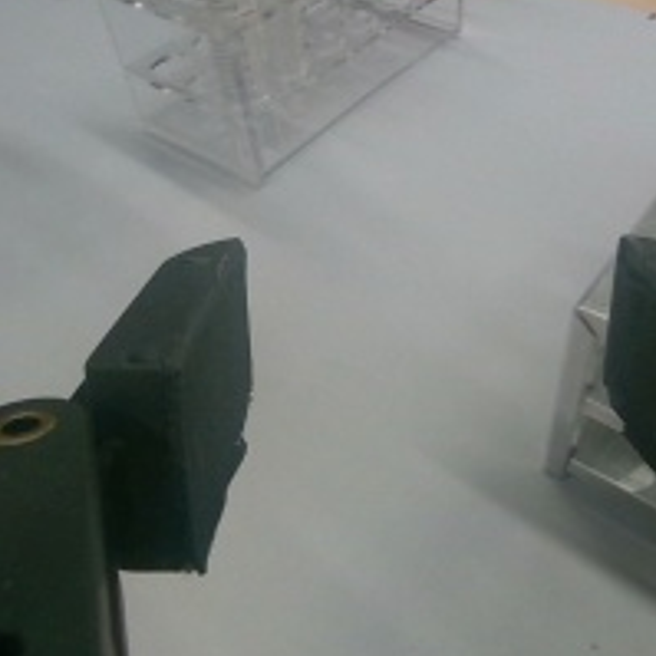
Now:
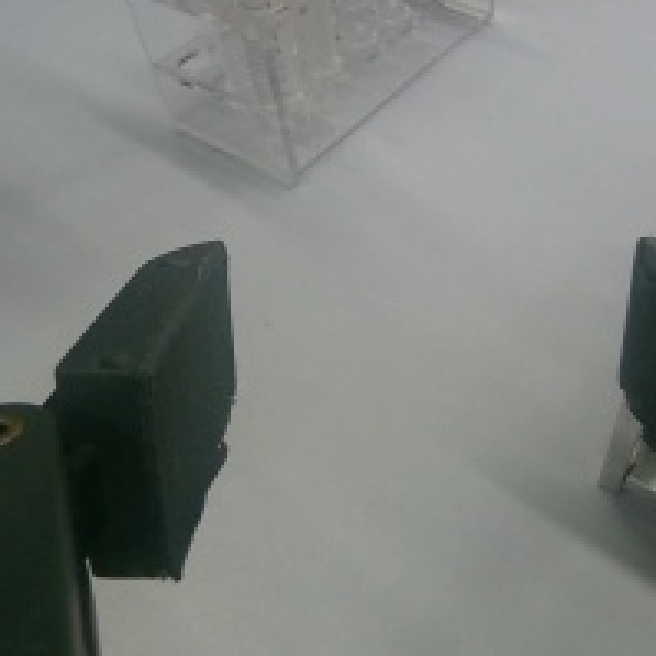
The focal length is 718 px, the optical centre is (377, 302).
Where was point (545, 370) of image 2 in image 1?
[497, 362]
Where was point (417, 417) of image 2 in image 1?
[371, 405]
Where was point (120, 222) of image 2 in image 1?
[88, 219]
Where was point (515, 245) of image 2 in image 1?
[473, 244]
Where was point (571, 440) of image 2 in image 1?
[521, 427]
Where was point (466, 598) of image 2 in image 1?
[412, 578]
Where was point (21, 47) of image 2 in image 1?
out of view
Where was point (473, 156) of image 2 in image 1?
[435, 160]
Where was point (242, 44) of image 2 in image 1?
[209, 46]
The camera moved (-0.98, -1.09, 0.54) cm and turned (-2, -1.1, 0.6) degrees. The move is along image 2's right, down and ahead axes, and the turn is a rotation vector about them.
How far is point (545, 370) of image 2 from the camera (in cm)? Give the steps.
In image 1: (497, 362)
Lens distortion: small
Without the rotation = (497, 362) rotated by (2, 1.1, -0.6) degrees = (511, 336)
Shift in x = 511 − 545 = -34 px
Pixels from centre = 511 − 377 = 134 px
Depth = (focal length × move right − pixels from centre × move ahead) ÷ shift = (718 × (-0.98) − 134 × 0.54) ÷ (-34) = (-703.64 − 72.36) ÷ (-34) = -776 ÷ (-34) = 22.8 cm
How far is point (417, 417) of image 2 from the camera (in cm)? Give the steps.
In image 1: (371, 405)
Lens distortion: small
Without the rotation = (371, 405) rotated by (2, 1.1, -0.6) degrees = (386, 380)
Shift in y = 380 − 417 = -37 px
Pixels from centre = 380 − 302 = 78 px
Depth = (focal length × move down − pixels from centre × move ahead) ÷ shift = (718 × (-1.09) − 78 × 0.54) ÷ (-37) = (-782.62 − 42.12) ÷ (-37) = -824.74 ÷ (-37) = 22.3 cm
